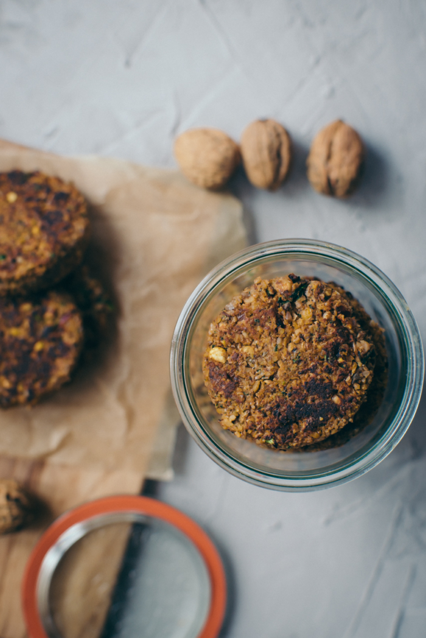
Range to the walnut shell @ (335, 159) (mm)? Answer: 328 mm
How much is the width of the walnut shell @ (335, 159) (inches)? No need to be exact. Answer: 1 in
